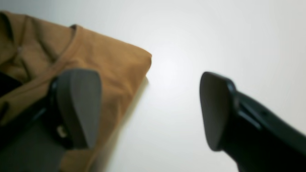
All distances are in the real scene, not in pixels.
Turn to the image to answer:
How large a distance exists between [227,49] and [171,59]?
8.3cm

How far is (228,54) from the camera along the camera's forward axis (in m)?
0.276

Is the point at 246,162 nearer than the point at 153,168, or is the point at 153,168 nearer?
the point at 246,162

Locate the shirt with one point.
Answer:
(94, 60)

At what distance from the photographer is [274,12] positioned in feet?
1.040

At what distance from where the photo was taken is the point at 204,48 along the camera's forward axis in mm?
279

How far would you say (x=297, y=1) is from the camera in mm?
330

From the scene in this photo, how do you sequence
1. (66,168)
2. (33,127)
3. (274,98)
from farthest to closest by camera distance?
1. (274,98)
2. (66,168)
3. (33,127)

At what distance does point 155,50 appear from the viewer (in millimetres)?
274

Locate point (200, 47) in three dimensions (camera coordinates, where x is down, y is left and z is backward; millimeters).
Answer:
(-56, -68, -279)

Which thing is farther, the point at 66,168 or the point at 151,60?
the point at 151,60

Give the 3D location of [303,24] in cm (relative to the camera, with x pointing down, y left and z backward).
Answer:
(-9.6, -23.8, -30.6)

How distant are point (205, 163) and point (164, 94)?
94 mm

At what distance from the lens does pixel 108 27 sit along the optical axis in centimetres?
29.3

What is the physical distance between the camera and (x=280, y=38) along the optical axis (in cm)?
29.2

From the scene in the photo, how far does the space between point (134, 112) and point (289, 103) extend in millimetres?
198

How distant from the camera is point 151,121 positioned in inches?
8.85

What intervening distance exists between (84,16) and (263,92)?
28.6cm
